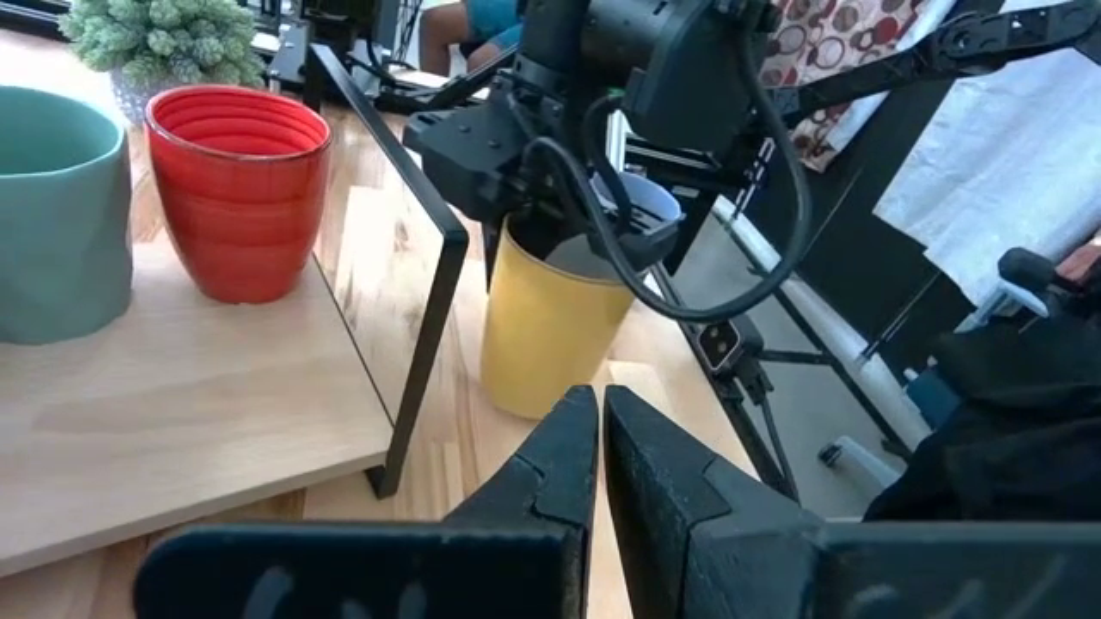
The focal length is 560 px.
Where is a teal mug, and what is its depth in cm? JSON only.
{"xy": [66, 263], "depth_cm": 25.2}
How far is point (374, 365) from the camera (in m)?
0.389
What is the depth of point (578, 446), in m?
0.077
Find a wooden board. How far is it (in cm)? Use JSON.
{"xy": [184, 413], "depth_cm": 26.9}
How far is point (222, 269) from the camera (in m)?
0.307
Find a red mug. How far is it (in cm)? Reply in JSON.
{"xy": [269, 207], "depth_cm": 28.7}
